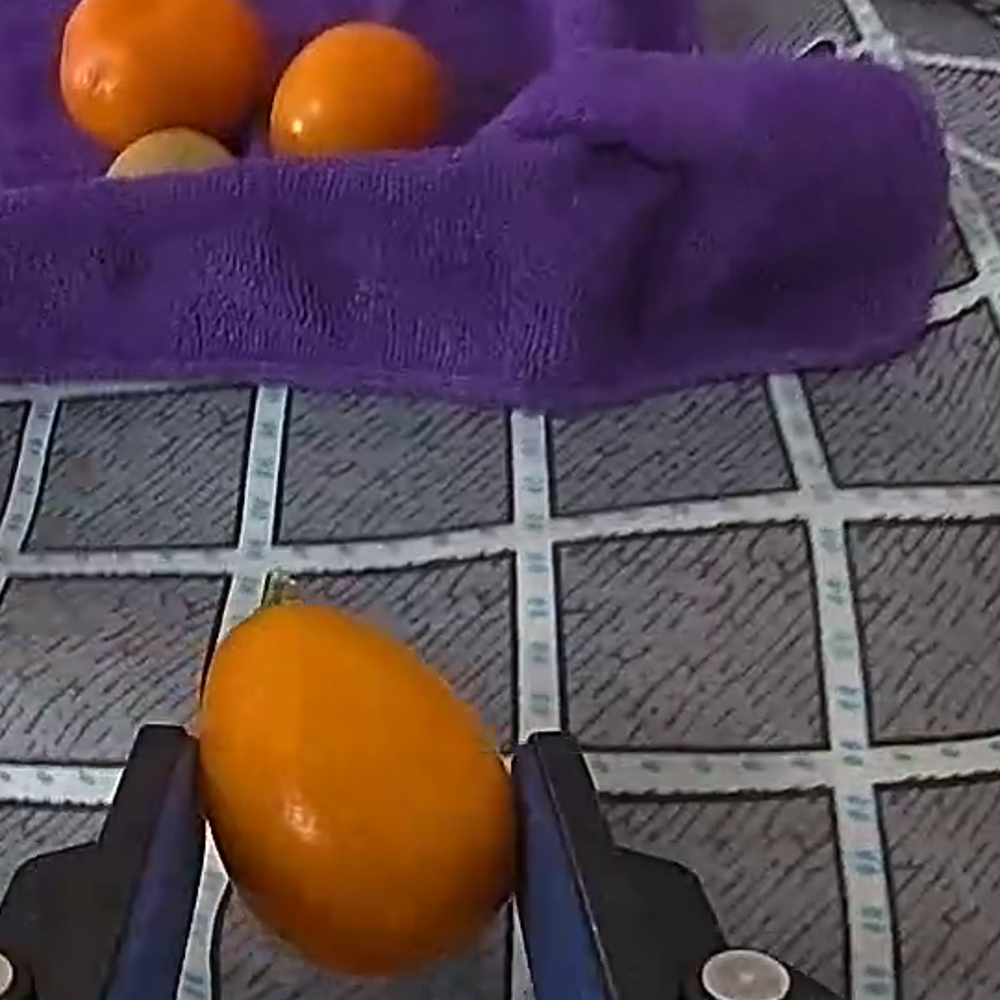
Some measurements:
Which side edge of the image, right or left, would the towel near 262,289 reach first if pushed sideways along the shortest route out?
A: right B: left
B

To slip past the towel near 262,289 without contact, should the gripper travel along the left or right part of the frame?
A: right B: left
A

